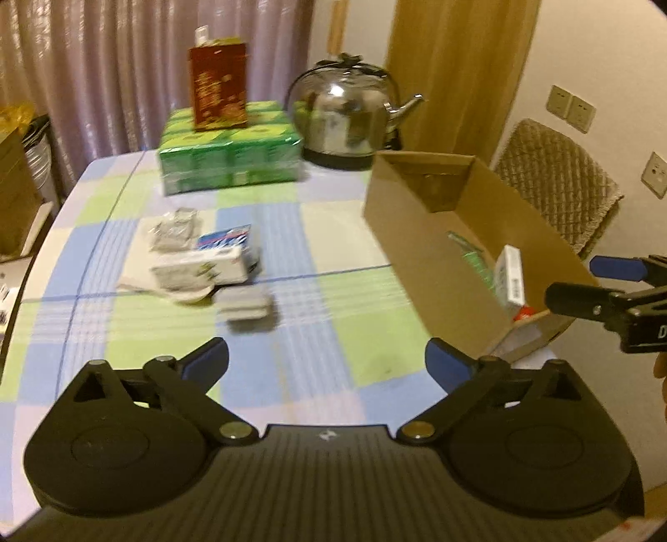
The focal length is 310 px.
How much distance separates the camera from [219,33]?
1052 millimetres

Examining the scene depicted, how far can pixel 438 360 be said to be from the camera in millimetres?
124

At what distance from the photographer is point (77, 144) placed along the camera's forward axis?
42.98 inches

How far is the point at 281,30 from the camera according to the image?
3.648ft

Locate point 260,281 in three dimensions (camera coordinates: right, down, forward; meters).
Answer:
(-0.091, 0.019, 0.411)

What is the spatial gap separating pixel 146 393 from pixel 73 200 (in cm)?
63.9

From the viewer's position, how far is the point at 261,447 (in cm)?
5.5

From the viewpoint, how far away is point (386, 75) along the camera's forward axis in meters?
0.568

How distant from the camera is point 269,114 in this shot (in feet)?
1.973

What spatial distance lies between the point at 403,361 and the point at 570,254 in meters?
0.284

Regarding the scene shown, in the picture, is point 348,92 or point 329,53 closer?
point 348,92

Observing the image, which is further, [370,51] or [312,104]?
[370,51]

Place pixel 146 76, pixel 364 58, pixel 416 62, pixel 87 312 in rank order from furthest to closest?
pixel 146 76
pixel 364 58
pixel 416 62
pixel 87 312

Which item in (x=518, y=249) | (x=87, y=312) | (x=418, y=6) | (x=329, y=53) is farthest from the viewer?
(x=329, y=53)

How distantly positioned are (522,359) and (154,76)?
1.640 meters

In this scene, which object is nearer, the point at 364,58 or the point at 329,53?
the point at 364,58

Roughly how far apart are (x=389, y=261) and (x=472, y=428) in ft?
1.359

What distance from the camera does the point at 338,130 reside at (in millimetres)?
607

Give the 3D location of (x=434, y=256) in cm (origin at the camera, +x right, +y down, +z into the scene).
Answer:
(12.3, -1.2, 34.8)

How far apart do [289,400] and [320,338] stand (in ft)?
0.286

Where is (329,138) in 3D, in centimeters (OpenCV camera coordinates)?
(0.3, -27.0, 61.7)

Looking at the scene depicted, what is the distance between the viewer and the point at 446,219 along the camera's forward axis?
1.866 feet

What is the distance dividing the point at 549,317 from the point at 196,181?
57.4cm
